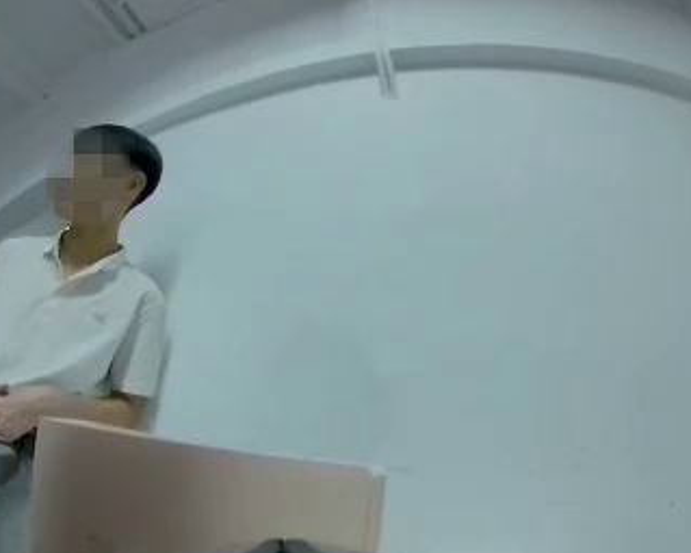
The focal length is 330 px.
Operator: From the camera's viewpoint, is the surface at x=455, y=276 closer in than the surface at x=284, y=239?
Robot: Yep
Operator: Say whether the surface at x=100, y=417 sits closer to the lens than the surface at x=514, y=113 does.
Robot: Yep
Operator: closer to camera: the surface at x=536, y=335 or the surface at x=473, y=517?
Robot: The surface at x=473, y=517
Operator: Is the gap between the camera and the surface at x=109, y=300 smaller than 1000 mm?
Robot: Yep
